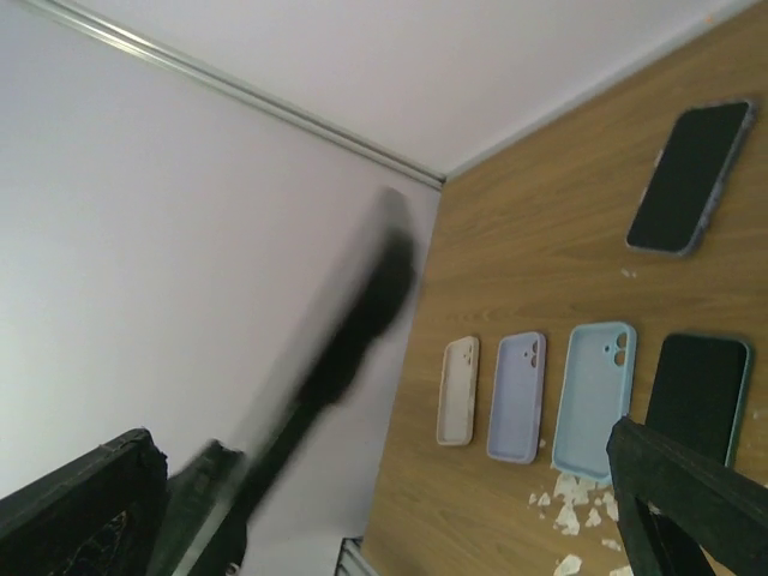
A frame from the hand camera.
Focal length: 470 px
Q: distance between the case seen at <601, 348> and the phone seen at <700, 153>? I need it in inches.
8.1 in

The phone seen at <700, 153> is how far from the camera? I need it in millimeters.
434 mm

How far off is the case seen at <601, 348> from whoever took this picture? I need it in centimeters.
47.4 cm

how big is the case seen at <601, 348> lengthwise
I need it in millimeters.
151 mm

